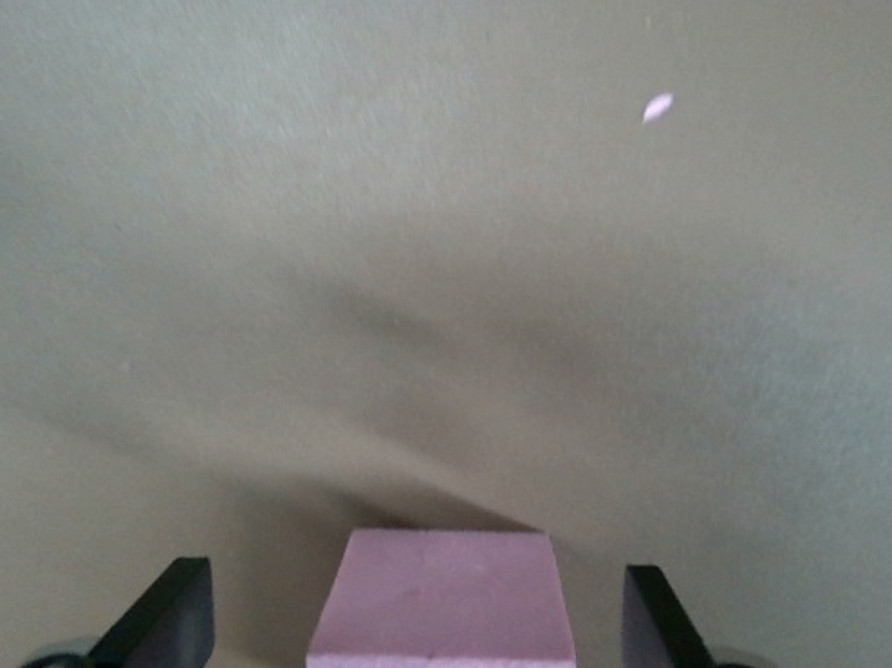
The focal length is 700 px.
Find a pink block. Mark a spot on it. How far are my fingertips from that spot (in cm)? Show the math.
Where the fingertips would meet: pixel (418, 600), depth ≈ 16.4 cm
Pink block: pixel (443, 661), depth ≈ 15.5 cm
Ahead = object depth - fingertip depth = 15.5 - 16.4 = -0.9 cm
Right of the fingertips ≈ 0.6 cm
Down from the fingertips ≈ 1.0 cm
Total distance = √(ahead² + right² + down²) = √((-0.9)² + 0.6² + 1.0²) = 1.5 cm
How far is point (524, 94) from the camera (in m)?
0.190
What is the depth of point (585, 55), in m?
0.188
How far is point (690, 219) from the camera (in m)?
0.196
